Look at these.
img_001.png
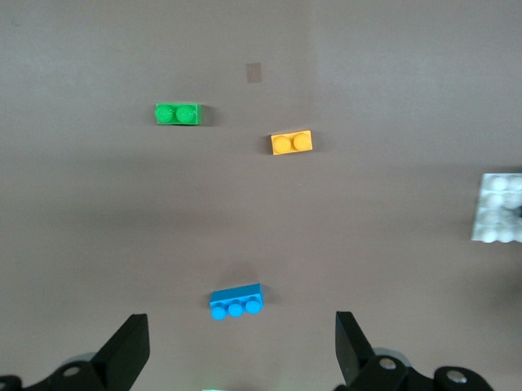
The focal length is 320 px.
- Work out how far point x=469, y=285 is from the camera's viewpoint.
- 0.609 m
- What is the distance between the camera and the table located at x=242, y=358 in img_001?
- 0.651 m
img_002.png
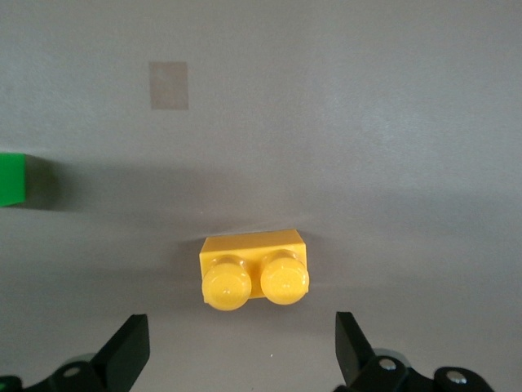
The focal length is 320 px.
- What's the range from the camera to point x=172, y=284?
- 0.217 m
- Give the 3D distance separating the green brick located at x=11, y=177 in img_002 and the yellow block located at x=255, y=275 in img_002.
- 0.156 m
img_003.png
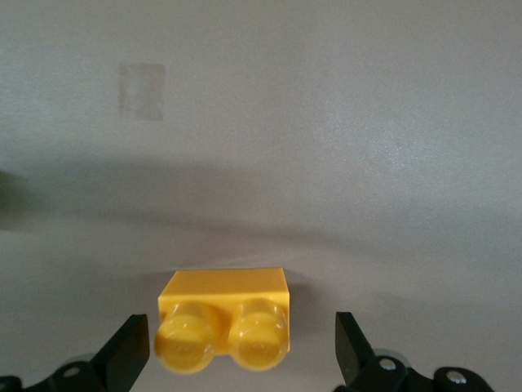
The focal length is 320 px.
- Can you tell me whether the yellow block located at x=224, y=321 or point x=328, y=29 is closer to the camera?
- the yellow block located at x=224, y=321
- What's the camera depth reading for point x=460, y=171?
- 0.186 m
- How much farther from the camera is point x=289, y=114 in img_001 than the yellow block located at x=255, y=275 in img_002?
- 0.342 m
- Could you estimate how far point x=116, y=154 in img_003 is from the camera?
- 0.171 m
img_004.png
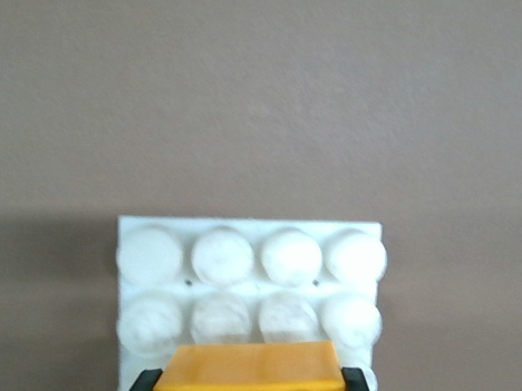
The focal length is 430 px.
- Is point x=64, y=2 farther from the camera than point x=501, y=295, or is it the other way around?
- point x=501, y=295
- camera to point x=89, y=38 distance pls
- 0.200 m
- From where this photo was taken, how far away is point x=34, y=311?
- 0.204 m
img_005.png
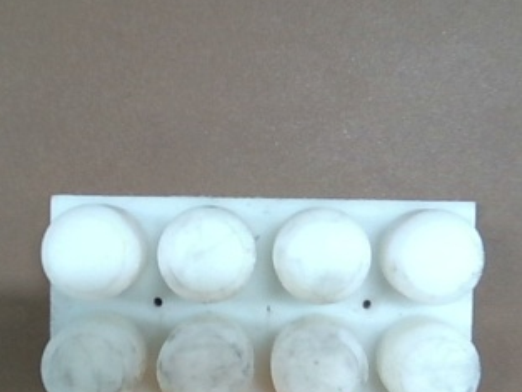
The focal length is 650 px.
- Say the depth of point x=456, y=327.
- 0.191 m
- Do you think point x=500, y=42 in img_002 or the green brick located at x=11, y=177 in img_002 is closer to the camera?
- the green brick located at x=11, y=177 in img_002
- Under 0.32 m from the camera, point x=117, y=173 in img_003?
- yep
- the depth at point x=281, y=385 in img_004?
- 0.130 m
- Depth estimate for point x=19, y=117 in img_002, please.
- 0.193 m
